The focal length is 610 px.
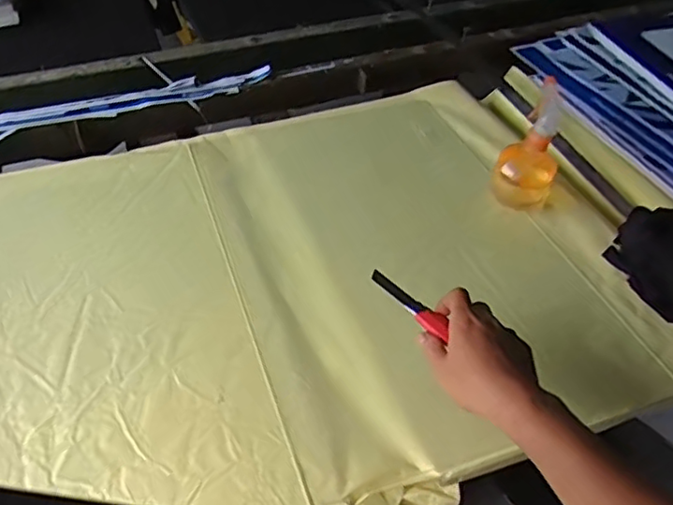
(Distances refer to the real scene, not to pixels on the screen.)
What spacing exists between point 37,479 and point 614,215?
0.781 m

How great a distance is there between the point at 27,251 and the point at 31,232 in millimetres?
38

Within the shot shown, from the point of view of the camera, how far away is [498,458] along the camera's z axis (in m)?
0.605

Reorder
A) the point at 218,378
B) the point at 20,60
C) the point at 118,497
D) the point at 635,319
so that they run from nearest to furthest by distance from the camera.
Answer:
the point at 118,497
the point at 218,378
the point at 635,319
the point at 20,60

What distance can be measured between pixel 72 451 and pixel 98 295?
19.5 centimetres

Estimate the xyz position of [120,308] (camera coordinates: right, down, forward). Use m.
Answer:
(-0.259, 0.067, 0.715)

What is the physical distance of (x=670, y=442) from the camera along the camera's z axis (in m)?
1.626

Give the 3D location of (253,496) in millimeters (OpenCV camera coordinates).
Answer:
(-79, 228, 582)

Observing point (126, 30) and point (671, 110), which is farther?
point (126, 30)

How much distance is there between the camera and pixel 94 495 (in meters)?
0.570

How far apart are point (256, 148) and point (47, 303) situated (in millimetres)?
390

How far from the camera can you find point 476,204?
2.845 feet

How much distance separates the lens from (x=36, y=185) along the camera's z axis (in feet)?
2.857

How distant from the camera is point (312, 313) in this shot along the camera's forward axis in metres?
0.738

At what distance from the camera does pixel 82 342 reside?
2.230ft

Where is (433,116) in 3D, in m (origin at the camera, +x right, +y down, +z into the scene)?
(0.156, -0.221, 0.999)

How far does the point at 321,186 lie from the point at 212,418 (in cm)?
39.6

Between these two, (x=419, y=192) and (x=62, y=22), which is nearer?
(x=419, y=192)

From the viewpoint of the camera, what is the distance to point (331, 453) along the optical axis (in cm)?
61.7

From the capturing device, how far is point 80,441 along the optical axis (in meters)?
0.604

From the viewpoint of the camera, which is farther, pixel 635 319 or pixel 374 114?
pixel 374 114

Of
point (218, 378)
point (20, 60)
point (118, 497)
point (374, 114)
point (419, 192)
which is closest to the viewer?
point (118, 497)

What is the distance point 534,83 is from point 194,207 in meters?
0.592
